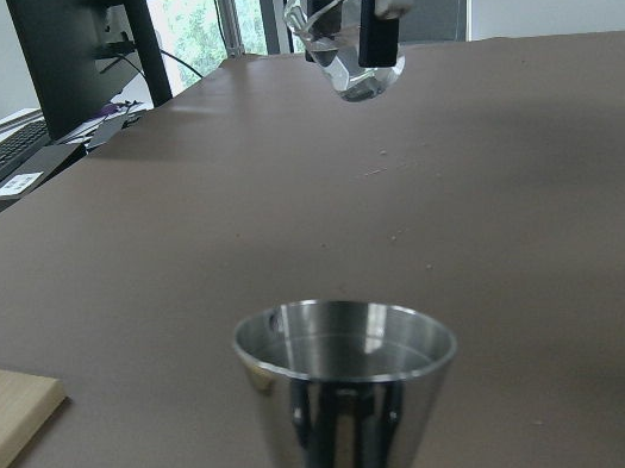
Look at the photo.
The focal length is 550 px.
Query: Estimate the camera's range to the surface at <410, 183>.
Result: 0.620 m
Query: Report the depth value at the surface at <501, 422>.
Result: 0.332 m
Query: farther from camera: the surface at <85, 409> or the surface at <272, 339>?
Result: The surface at <85, 409>
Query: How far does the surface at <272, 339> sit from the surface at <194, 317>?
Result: 0.338 m
